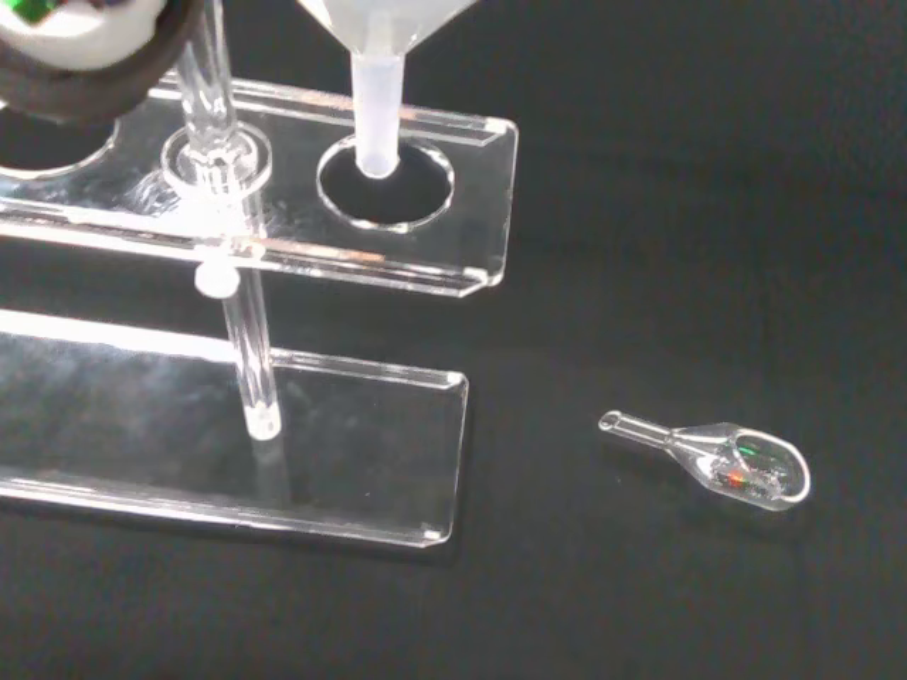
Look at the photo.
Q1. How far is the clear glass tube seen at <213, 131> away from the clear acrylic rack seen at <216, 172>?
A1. Around 0.5 inches

